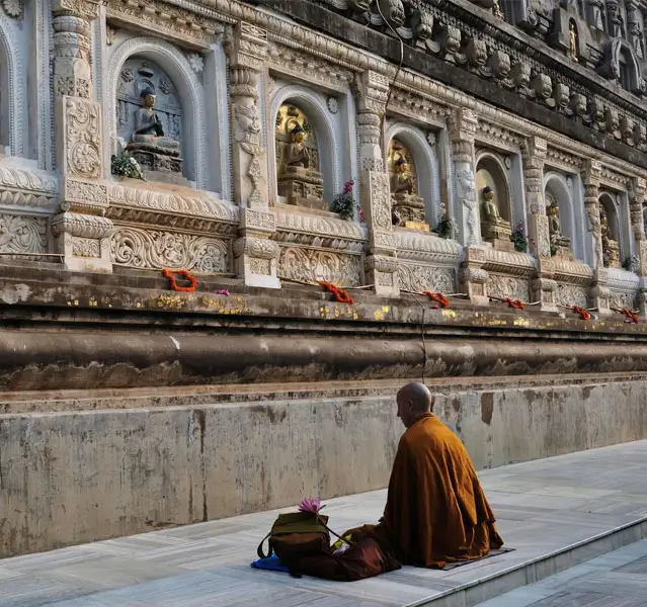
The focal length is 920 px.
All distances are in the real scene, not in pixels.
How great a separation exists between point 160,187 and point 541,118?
8457mm

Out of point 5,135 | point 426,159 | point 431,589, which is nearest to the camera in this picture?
point 431,589

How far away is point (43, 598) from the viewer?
16.1ft

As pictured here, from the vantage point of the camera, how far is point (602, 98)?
17.6m

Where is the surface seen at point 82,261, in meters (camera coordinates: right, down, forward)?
(-2.07, -0.36, 7.91)

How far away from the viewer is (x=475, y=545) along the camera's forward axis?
5688 millimetres

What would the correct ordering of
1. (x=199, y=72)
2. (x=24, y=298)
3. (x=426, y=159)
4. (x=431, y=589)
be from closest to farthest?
(x=431, y=589)
(x=24, y=298)
(x=199, y=72)
(x=426, y=159)

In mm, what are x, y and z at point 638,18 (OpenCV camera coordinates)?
(6809, -6163, 19938)

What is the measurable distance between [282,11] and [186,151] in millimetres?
2023

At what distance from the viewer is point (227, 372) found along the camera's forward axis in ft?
26.7

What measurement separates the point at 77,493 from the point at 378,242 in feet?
18.4

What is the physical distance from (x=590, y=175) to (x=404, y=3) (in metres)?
5.98

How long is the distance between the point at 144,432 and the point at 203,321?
1332mm

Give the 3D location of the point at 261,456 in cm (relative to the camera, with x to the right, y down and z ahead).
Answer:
(-54, 133, 802)

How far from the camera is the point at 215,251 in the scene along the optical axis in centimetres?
939

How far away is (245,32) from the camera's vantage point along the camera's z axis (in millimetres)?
9875

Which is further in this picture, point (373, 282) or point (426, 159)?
point (426, 159)

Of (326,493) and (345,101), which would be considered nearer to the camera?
(326,493)

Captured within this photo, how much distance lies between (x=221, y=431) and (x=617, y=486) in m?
4.03

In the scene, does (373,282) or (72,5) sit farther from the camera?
(373,282)

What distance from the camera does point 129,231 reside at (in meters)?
8.59

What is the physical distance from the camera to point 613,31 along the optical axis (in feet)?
62.4

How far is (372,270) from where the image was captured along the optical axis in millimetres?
11117
